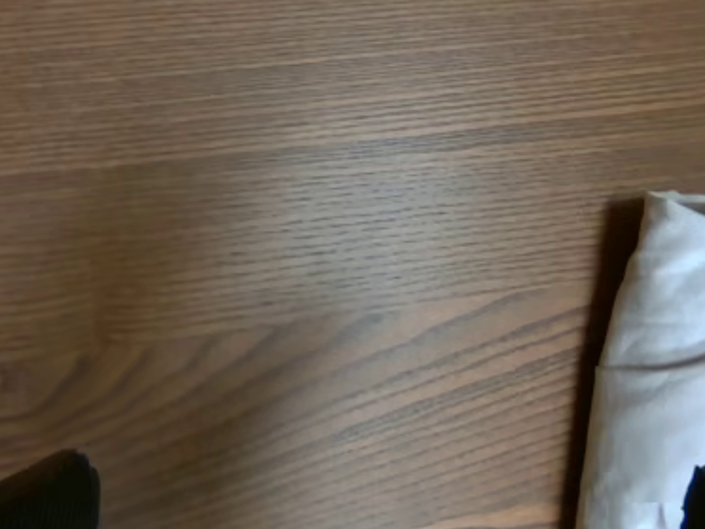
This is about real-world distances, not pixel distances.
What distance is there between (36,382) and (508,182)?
0.27 meters

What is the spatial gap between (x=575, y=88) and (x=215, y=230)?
0.22 m

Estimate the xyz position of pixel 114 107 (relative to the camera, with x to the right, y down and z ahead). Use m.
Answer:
(-0.119, -0.079, 0.317)

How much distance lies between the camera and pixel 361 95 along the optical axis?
0.33 metres

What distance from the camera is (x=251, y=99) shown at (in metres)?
0.33

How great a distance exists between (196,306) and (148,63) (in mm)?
125

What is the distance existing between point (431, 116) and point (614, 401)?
18.2 cm

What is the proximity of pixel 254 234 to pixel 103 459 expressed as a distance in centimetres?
13.5

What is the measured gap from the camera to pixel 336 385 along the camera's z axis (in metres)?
0.33

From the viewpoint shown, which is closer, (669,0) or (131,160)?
(131,160)

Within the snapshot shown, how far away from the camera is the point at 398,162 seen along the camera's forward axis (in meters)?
0.34

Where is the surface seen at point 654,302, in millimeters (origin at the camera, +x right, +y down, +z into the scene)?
(157, 20, 308)

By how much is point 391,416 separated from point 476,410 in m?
0.05

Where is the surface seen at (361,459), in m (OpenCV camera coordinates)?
(0.005, 0.105, 0.332)

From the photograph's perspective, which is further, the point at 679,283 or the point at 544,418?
the point at 544,418

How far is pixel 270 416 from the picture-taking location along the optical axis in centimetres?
32.5

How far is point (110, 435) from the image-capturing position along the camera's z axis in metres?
0.31

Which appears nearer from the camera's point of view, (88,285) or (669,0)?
(88,285)

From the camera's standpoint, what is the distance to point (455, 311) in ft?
1.11

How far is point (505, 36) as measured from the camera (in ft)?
1.13

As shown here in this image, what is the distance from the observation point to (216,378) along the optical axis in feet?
1.06
